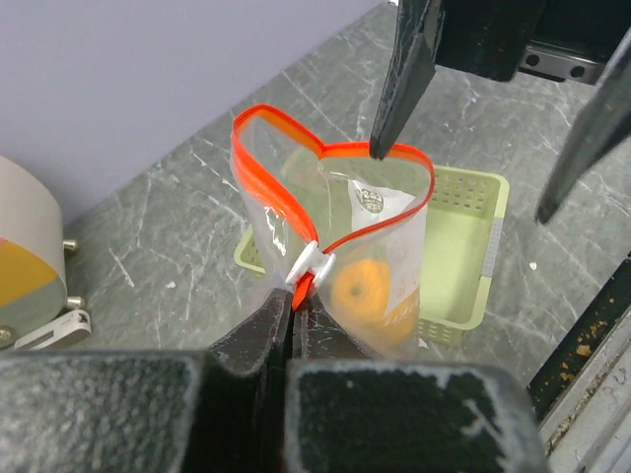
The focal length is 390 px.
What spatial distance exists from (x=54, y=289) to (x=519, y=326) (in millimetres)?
599

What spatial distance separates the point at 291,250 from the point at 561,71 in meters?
0.154

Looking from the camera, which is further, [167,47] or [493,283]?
[167,47]

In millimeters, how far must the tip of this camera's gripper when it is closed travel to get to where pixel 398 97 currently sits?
82

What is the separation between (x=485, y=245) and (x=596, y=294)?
15.1 centimetres

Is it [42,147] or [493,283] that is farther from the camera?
[42,147]

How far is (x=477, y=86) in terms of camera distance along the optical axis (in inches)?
27.18

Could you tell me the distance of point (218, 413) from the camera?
4.6 centimetres

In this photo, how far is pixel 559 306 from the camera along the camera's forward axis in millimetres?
450

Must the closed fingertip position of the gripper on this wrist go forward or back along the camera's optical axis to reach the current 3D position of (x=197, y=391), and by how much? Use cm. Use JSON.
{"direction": "back", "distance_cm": 11.1}

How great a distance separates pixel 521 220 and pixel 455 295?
14.8 cm

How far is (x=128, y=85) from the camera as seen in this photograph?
0.639 m

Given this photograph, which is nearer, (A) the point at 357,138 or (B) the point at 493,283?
(B) the point at 493,283

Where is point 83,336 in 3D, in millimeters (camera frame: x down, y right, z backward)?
(141, -334, -553)

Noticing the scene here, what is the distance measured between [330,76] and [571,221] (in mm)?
523

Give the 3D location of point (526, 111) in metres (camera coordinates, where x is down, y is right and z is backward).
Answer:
(-0.211, 0.351, -0.633)

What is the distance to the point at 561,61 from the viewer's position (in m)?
0.175

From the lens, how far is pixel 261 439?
0.063 m

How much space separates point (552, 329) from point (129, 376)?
0.505 meters

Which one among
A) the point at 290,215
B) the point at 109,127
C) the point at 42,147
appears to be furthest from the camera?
the point at 109,127

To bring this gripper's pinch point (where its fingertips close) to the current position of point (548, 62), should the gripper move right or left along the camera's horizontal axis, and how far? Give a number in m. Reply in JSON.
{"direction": "right", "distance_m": 0.108}

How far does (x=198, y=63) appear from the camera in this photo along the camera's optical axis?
70.1 centimetres

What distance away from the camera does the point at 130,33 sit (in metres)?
0.599

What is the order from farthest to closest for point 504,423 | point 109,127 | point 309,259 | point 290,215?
point 109,127 > point 290,215 > point 309,259 > point 504,423

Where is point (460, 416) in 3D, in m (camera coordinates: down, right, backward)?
(0.014, 0.012, -0.031)

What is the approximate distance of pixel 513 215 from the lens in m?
0.530

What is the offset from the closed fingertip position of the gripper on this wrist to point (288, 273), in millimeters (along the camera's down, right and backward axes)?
(-7, -10, 16)
